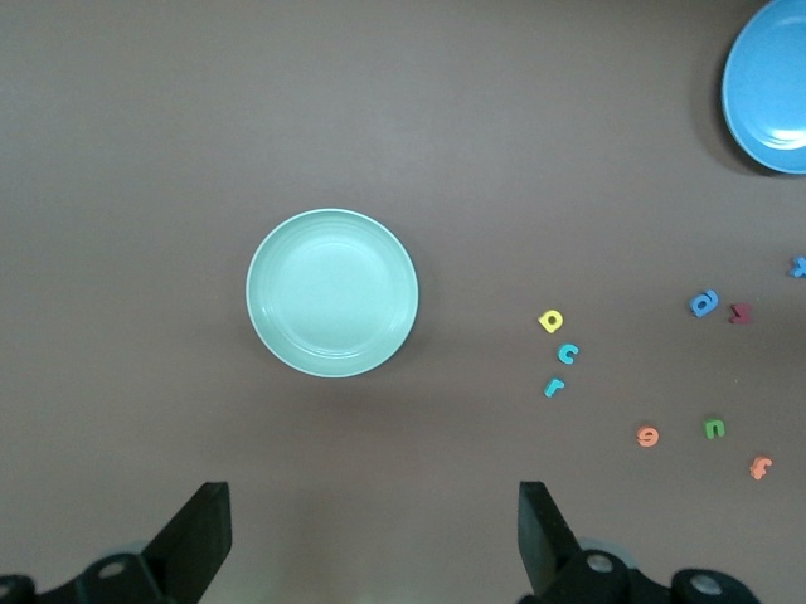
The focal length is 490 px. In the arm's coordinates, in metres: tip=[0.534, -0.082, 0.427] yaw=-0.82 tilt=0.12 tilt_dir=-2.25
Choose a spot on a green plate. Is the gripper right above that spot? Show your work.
Green plate: at (331, 293)
Spot straight below the gripper: (392, 287)
Error right in the image: about -0.073 m
Error up in the image: about -0.006 m
Image right, in the arm's axes = (cos(yaw), sin(yaw)) = (cos(-0.82), sin(-0.82)) = (0.682, -0.731)
Image up, in the arm's axes = (-sin(yaw), cos(yaw)) = (0.731, 0.682)
Move = error right * image right + error up * image up = -0.073 * (0.682, -0.731) + (-0.006) * (0.731, 0.682) = (-0.054, 0.049) m
Target = tip + move = (0.534, -0.082) + (-0.054, 0.049) = (0.480, -0.033) m
Distance to move = sqrt((-0.054)^2 + 0.049^2) = 0.073 m
Lined up (within 0.02 m)? 0.073 >= 0.02, so no
